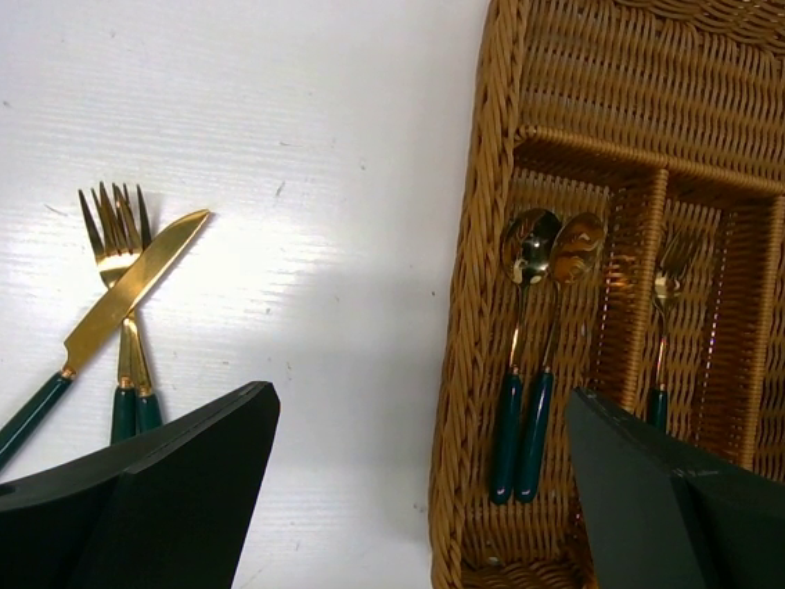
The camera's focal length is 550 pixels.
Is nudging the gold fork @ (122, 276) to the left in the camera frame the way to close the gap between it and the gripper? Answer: no
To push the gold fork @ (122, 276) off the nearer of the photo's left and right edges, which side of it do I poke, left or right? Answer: right
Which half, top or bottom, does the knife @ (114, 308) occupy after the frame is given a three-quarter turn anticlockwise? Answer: top
